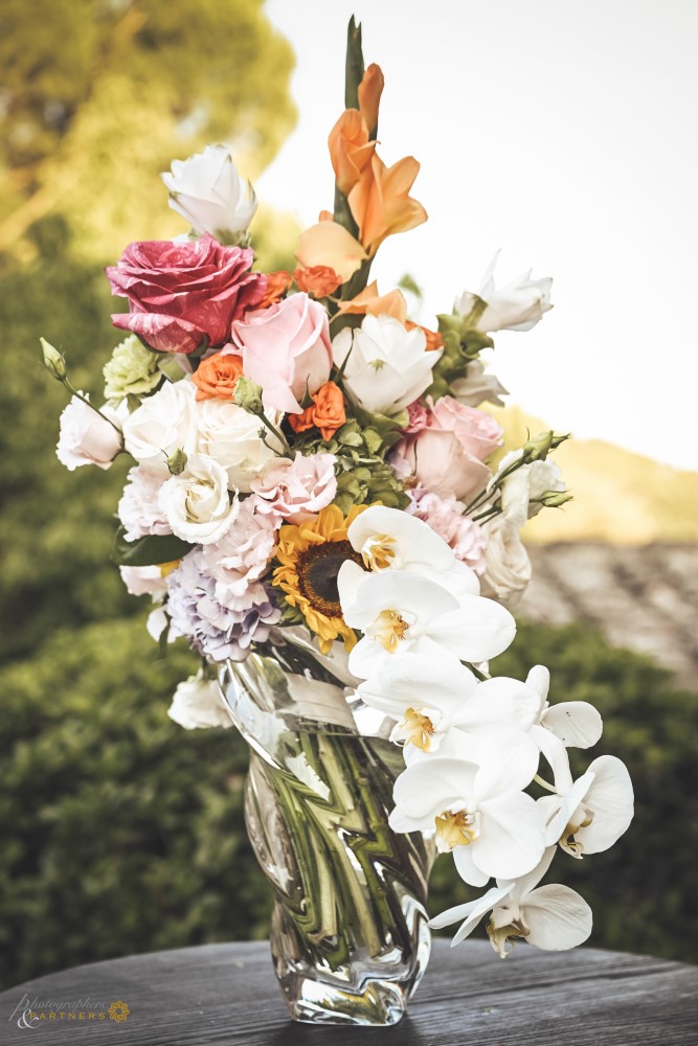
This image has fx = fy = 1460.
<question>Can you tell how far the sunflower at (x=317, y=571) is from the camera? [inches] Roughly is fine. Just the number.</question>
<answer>33</answer>
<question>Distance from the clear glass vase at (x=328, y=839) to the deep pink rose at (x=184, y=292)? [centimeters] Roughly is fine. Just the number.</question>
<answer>35</answer>
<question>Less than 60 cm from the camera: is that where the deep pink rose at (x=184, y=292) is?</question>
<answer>No</answer>
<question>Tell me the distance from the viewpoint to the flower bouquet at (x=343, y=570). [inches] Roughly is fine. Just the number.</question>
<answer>32</answer>
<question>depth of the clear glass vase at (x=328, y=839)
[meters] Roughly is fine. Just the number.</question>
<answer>0.91</answer>
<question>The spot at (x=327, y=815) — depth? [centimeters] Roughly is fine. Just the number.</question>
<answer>91</answer>
